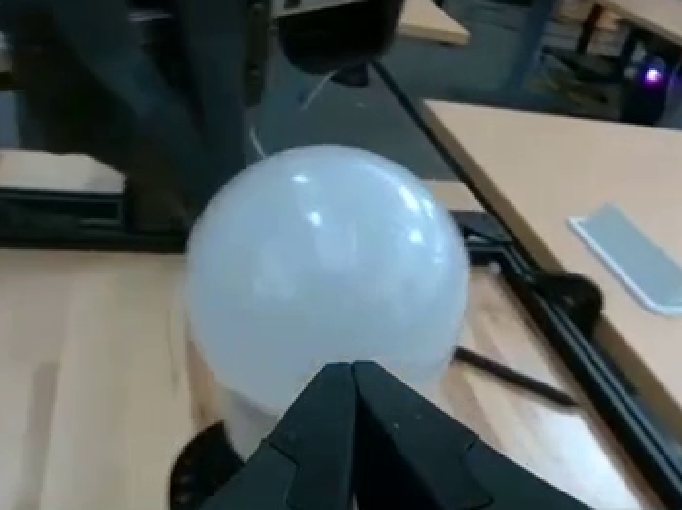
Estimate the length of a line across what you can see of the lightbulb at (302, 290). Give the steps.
Real span ≈ 5.5 cm
Opposite edges: (192, 330), (458, 236)
Span in pixels = √((458 - 192)² + (330 - 236)²) = 282 px
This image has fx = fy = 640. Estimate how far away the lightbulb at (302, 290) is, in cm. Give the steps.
Distance from the camera = focal length × real span / span in pixels = 640 × 5.5 / 282 = 12.5 cm
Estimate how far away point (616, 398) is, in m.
0.51
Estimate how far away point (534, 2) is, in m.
3.29
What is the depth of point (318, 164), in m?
0.12
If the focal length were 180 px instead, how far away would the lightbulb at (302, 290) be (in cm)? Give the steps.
Distance from the camera = focal length × real span / span in pixels = 180 × 5.5 / 282 = 3.5 cm
